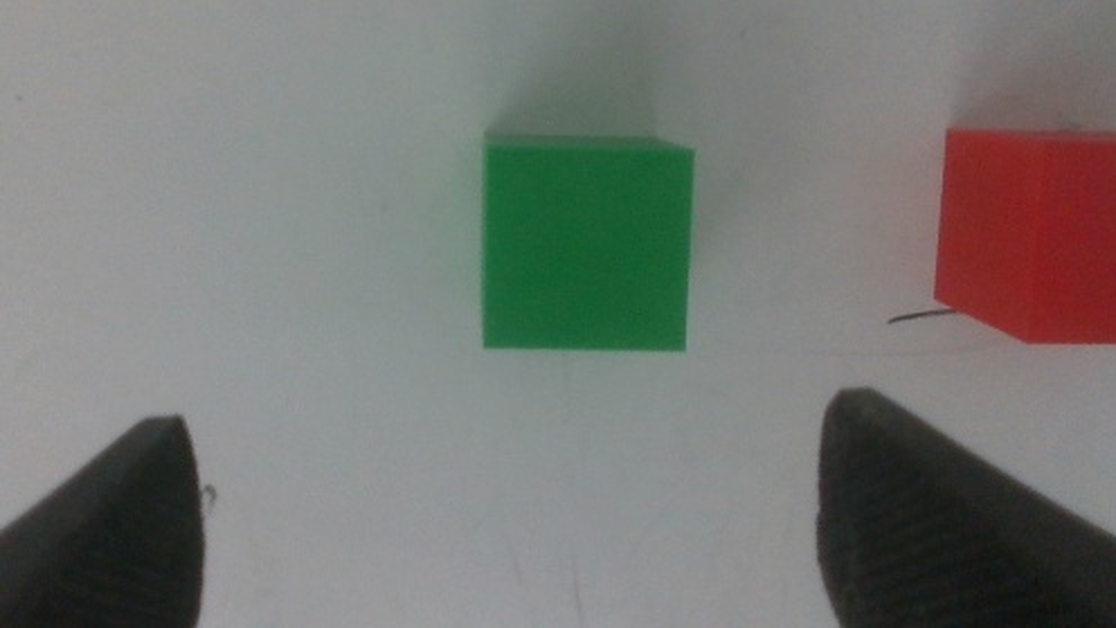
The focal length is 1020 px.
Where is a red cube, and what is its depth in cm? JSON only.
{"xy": [1074, 208], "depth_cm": 23.4}
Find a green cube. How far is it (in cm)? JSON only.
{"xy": [588, 196], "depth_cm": 23.8}
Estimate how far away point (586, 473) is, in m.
0.298
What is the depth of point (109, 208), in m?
0.284
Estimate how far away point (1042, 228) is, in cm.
23.7
